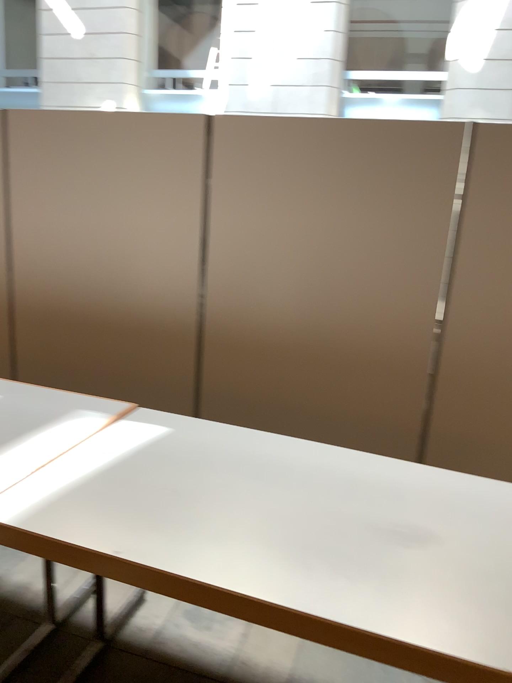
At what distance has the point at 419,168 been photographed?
8.46ft

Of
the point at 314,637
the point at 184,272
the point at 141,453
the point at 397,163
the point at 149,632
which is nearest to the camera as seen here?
the point at 314,637

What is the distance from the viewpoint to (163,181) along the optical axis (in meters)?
2.96

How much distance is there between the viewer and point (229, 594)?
1.23m

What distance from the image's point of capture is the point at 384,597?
1.23m

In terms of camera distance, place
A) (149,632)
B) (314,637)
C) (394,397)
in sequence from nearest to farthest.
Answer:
1. (314,637)
2. (149,632)
3. (394,397)

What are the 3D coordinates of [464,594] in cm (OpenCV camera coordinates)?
(47, 58, 126)

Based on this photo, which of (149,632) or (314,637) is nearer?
(314,637)

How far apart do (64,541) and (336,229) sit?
1911mm

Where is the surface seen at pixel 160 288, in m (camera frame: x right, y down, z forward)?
(-0.52, -0.25, 3.10)

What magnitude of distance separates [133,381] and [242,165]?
4.48 ft

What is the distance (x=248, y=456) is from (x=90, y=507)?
1.82 ft

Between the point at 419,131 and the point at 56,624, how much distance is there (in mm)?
2538

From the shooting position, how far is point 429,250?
2.64 metres

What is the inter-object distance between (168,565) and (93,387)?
2.22 meters

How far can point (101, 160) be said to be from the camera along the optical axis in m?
3.05

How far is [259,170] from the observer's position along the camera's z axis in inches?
110

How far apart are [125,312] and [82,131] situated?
3.28 ft

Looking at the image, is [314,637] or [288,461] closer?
[314,637]

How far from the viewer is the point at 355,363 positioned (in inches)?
113

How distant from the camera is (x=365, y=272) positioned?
2.75 meters

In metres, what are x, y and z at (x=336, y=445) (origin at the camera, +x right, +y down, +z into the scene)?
(0.42, 0.58, 2.94)

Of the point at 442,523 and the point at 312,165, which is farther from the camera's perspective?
the point at 312,165
